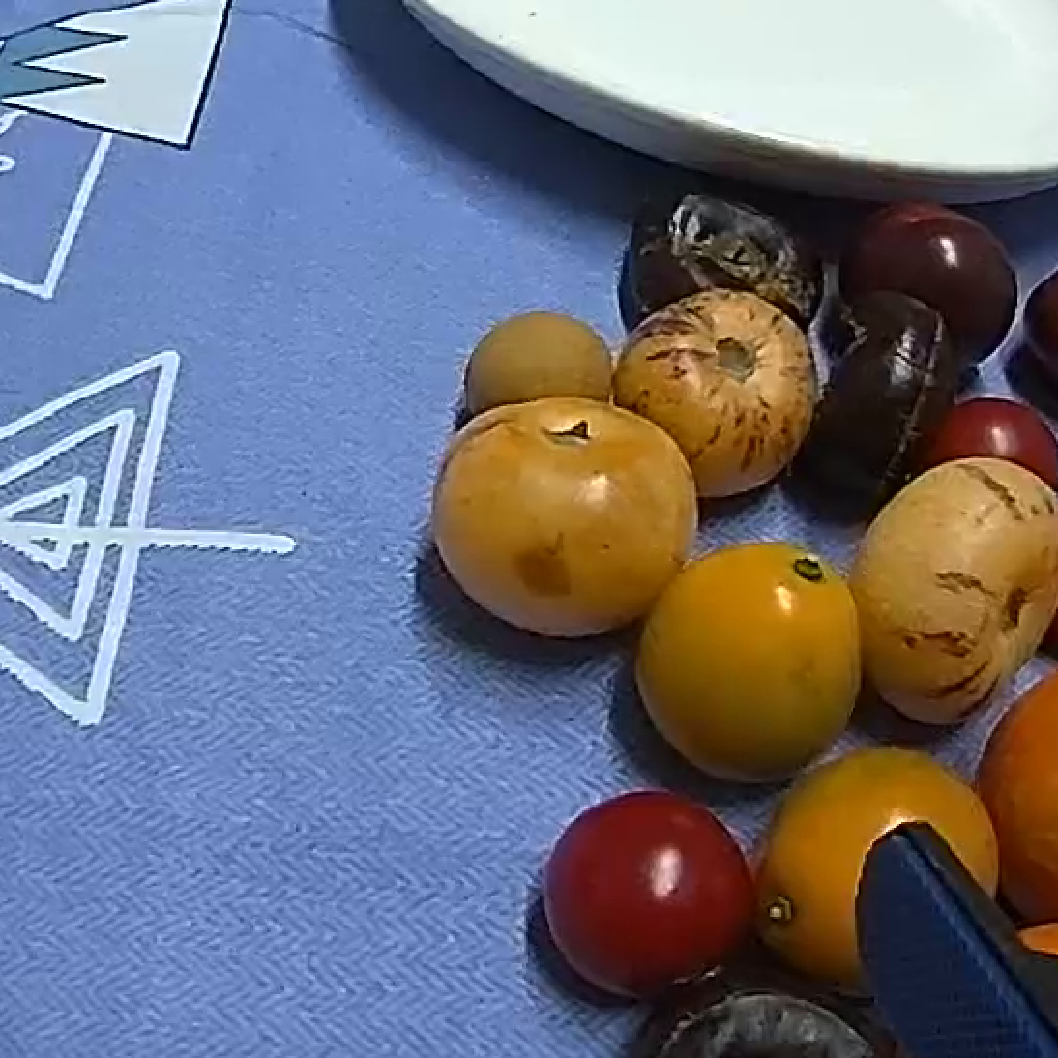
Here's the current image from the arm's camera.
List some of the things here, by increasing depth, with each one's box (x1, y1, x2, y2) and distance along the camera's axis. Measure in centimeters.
- small yellow orange fruit: [756, 749, 1000, 986]; 15.5 cm
- red cherry tomato: [542, 789, 754, 998]; 15.8 cm
- small yellow orange fruit: [636, 542, 861, 781]; 17.4 cm
- dark purple water chestnut: [621, 191, 824, 329]; 24.9 cm

